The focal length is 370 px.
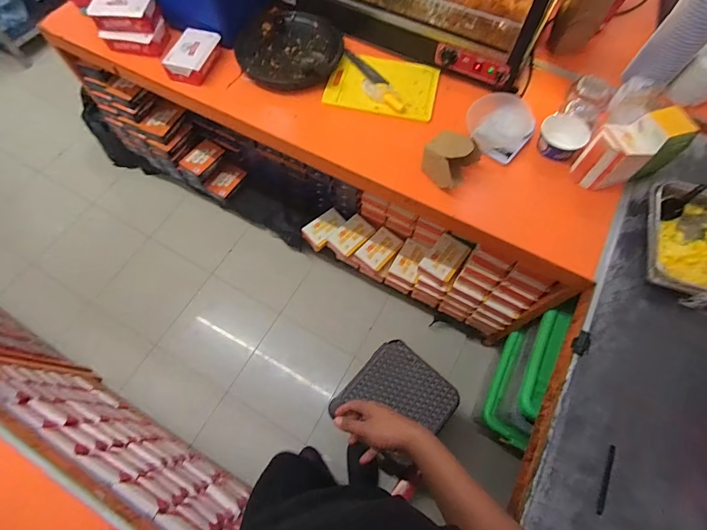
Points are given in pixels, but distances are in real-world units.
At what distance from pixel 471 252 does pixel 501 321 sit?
287 mm

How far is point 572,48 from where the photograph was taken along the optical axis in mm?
1192

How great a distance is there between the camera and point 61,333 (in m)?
1.669

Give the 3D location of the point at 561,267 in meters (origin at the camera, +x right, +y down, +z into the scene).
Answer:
(0.589, 0.008, 1.038)

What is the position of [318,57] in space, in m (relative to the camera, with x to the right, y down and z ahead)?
(-0.104, -0.625, 1.105)

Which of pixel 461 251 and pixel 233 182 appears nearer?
pixel 461 251

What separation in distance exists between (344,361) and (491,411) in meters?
0.677

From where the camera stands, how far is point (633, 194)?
1.021 metres

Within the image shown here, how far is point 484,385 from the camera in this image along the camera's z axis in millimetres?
1542

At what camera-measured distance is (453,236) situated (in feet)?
4.541

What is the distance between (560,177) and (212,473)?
143.3 centimetres

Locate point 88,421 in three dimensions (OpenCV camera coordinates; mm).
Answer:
(-762, 452, 1059)

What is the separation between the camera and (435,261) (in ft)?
4.468

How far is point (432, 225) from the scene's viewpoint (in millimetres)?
1431

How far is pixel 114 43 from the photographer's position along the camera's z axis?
3.958ft

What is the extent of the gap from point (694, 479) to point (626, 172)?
777 mm

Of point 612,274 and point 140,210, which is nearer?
point 612,274

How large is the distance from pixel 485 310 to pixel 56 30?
1858 millimetres

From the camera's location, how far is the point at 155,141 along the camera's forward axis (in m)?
1.589

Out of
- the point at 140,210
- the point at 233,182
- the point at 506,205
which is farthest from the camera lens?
the point at 140,210

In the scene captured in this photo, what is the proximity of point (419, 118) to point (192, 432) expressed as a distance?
148.1 centimetres

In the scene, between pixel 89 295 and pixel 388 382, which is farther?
pixel 89 295

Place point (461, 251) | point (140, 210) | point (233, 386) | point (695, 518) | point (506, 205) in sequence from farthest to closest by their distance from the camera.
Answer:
point (140, 210), point (233, 386), point (461, 251), point (506, 205), point (695, 518)
